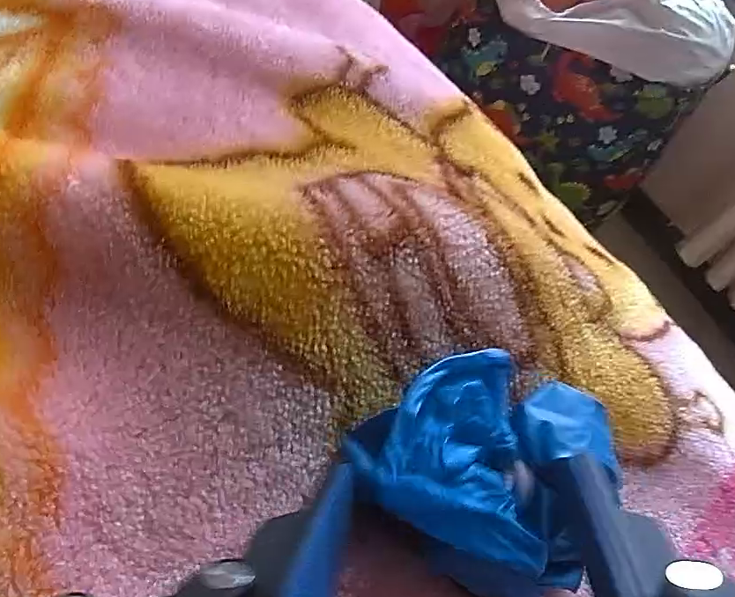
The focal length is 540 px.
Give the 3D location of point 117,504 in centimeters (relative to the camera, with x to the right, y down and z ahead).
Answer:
(-5.1, 3.9, 9.4)

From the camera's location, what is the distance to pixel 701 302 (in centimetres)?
119.2

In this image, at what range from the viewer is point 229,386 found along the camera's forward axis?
118 mm

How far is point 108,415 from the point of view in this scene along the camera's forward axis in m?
0.103

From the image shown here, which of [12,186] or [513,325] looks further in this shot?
[513,325]

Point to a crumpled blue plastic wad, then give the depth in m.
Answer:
[472,427], 0.113 m

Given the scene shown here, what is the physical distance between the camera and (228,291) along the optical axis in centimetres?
12.4

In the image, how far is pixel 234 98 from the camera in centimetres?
17.5

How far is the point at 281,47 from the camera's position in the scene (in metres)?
0.202

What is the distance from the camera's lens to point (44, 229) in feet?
0.373

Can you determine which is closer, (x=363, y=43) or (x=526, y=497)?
(x=526, y=497)

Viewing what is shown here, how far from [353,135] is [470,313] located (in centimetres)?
7.8

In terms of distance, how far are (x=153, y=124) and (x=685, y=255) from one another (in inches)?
47.99

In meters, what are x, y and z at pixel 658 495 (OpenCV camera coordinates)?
(0.101, 0.069, 0.162)

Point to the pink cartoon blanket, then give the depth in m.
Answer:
(56, 311), 0.108 m

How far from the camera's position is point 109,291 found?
114 millimetres

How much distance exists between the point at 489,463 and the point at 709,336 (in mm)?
1324

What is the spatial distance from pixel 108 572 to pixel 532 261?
14.6 cm

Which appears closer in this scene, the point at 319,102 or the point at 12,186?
the point at 12,186
